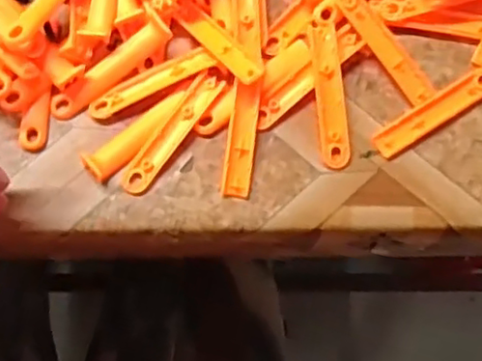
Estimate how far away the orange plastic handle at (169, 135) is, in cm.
33.5
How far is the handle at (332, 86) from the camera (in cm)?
33.6
